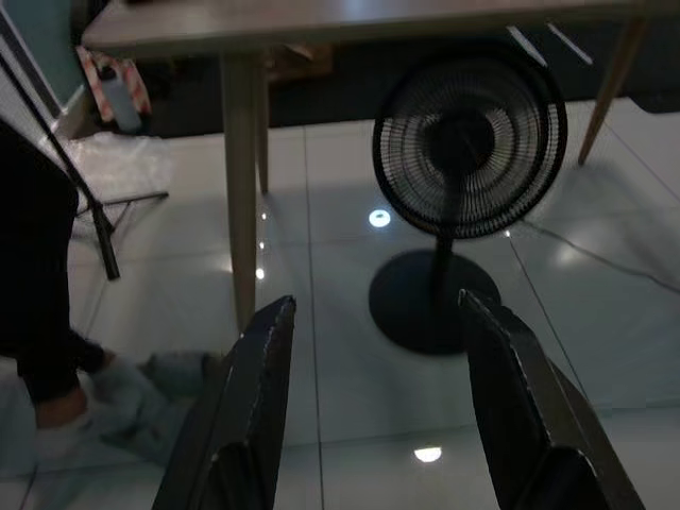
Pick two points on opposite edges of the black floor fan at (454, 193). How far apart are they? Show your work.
Actual size ≈ 27.0 cm
Opposite edges: (374, 158), (515, 221)
Size in pixels = sqrt((515 - 374)^2 + (221 - 158)^2) = 154 px
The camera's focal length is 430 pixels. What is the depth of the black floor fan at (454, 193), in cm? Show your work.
Distance from the camera = focal length * actual size / size in pixels = 430 * 27.0 / 154 = 75.4 cm
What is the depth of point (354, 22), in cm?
45.3
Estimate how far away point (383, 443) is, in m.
0.84
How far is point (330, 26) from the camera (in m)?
0.45
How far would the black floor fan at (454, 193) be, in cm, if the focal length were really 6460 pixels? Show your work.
Distance from the camera = focal length * actual size / size in pixels = 6460 * 27.0 / 154 = 1132.6 cm
